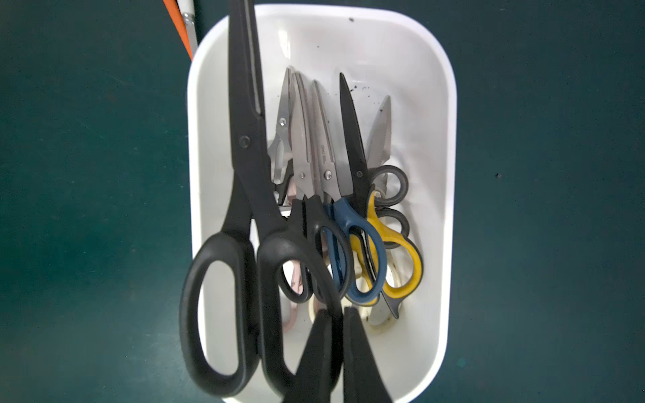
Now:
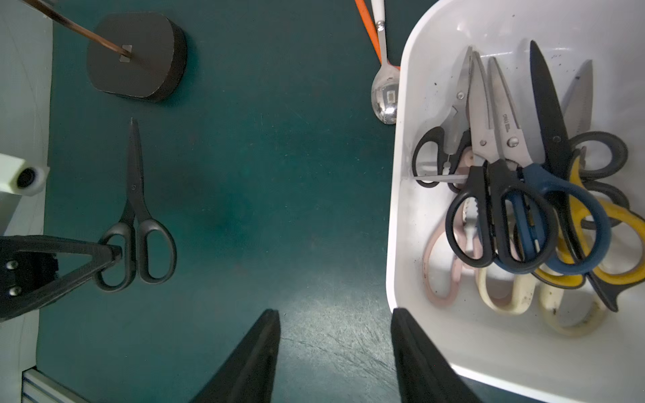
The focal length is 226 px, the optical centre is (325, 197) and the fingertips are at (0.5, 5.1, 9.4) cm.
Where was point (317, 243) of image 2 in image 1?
[138, 293]
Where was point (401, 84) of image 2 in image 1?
[190, 110]
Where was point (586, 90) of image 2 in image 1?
[386, 123]
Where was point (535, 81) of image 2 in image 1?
[343, 116]
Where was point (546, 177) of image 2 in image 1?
[348, 214]
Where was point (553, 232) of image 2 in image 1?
[350, 266]
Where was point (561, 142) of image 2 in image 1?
[363, 177]
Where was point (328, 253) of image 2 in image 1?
[155, 302]
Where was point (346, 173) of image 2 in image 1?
[167, 203]
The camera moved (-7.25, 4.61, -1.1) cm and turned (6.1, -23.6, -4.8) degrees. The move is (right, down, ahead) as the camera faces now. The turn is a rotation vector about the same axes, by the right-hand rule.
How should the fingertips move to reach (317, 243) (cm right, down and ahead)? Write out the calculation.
Same point in image 1: (138, 293)
Lens distortion: small
Corrected for the turn = (138, 293) rotated by (-6.1, 23.6, 4.8) degrees = (249, 289)
Parallax in x = 249 - 317 = -68 px
Pixels from centre = 249 - 325 = -76 px
Depth = (focal length * move right - pixels from centre * move ahead) / parallax = (226 * (-7.25) - (-76) * (-1.1)) / (-68) = (-1638.5 - 83.6) / (-68) = -1722.1 / (-68) = 25.3 cm
Right of the camera ≈ -0.9 cm
Down from the camera ≈ 4.7 cm
From the fingertips = (right, down, depth) - fingertips = (-0.9, 4.7, 25.3) - (0.5, 5.1, 9.4) = (-1.4, -0.4, 15.9) cm
Between the fingers? no
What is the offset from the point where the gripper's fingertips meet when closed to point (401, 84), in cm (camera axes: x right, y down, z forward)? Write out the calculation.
Same point in image 1: (190, 110)
Lens distortion: small
Corrected for the turn = (190, 110) rotated by (-6.1, 23.6, 4.8) degrees = (304, 140)
Parallax in x = 304 - 401 = -97 px
Pixels from centre = 304 - 325 = -21 px
Depth = (focal length * move right - pixels from centre * move ahead) / parallax = (226 * (-7.25) - (-21) * (-1.1)) / (-97) = (-1638.5 - 23.1) / (-97) = -1661.6 / (-97) = 17.1 cm
Right of the camera ≈ 5.7 cm
Down from the camera ≈ -8.0 cm
From the fingertips = (right, down, depth) - fingertips = (5.7, -8.0, 17.1) - (0.5, 5.1, 9.4) = (5.2, -13.1, 7.7) cm
Between the fingers? no
